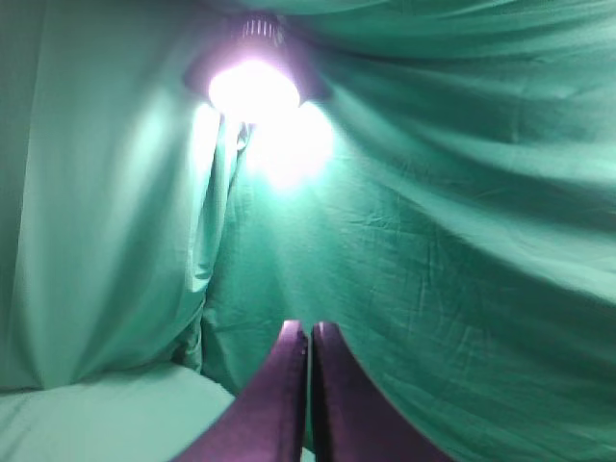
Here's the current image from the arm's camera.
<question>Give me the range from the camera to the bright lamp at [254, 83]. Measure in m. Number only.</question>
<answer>0.905</answer>
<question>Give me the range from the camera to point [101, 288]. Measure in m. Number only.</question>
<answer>0.916</answer>
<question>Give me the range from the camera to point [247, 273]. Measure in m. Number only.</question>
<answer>1.007</answer>
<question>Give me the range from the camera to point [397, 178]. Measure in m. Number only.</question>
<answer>0.782</answer>
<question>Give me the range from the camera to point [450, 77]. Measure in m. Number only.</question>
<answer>0.713</answer>
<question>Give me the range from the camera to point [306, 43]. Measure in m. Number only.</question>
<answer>0.905</answer>
